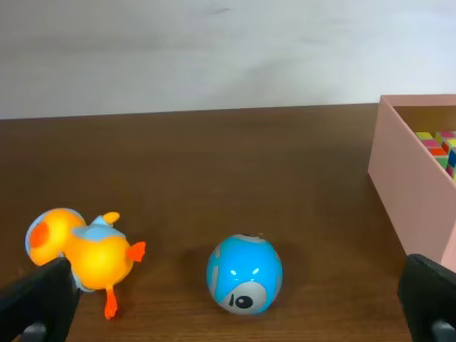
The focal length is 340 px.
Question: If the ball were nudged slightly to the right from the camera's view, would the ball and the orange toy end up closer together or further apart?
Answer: Further apart

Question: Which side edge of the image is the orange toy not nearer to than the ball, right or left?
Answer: Right

